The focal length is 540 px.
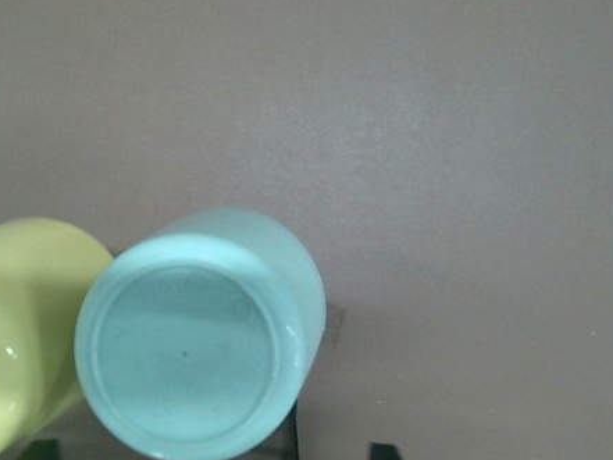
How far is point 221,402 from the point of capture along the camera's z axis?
125 mm

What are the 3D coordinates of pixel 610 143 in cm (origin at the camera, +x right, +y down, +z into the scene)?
(16.0, -4.5, 30.2)

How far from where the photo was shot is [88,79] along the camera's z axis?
283mm

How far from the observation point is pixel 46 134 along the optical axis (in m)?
0.281

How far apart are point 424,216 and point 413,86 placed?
0.069 m

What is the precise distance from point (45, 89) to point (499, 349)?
11.12 inches

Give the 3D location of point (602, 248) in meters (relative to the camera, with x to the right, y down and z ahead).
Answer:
(0.158, 0.010, 0.301)

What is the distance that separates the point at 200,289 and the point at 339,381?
18.5cm

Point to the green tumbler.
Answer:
(198, 350)

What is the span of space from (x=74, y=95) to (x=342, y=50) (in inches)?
5.71

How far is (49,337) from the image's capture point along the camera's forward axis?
0.430ft

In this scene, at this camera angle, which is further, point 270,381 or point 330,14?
point 330,14

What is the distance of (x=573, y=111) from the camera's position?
0.987 ft

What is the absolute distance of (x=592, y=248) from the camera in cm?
30.1

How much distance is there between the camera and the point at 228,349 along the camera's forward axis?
125 mm

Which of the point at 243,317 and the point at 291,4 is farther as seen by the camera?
the point at 291,4

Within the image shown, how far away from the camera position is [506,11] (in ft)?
0.980
